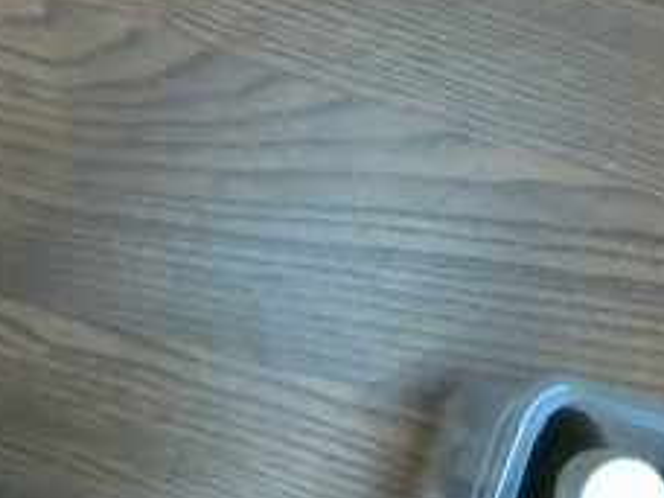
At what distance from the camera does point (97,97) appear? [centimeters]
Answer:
38.3 cm
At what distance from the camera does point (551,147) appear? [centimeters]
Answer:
42.2 cm
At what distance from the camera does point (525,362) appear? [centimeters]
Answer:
41.6 cm
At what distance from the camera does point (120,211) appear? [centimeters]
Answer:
38.2 cm
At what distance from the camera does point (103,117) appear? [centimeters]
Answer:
38.3 cm
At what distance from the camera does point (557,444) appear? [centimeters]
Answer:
33.5 cm
